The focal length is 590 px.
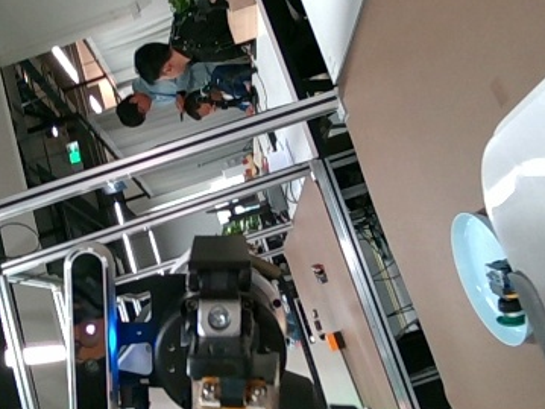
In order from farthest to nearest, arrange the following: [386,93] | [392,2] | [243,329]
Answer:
[386,93], [392,2], [243,329]

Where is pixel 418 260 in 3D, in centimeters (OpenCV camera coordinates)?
(28.2, 11.0, 120.0)

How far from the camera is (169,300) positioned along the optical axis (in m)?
0.341

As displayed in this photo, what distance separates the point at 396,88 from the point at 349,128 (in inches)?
15.52

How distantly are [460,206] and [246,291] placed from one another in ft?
2.144

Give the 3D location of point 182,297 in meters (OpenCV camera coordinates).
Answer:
(-0.051, 0.053, 0.331)

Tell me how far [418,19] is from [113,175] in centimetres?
79.7

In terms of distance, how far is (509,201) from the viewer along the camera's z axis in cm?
38.0

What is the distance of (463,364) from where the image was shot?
1.118 m

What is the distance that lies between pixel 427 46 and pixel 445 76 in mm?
54

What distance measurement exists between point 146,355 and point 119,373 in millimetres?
20

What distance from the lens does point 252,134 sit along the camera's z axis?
1393 mm

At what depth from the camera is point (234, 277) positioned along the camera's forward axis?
30.2cm

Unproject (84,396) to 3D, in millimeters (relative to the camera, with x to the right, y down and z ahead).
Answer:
(-108, 110, 325)

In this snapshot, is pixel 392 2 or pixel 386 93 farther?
pixel 386 93

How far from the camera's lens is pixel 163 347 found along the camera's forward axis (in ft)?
1.071

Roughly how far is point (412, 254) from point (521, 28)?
2.221 ft

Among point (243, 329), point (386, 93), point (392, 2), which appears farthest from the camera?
point (386, 93)

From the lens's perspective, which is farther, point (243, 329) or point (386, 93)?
point (386, 93)

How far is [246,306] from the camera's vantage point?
0.999 ft

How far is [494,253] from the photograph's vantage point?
811 millimetres

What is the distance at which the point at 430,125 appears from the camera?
0.912 meters
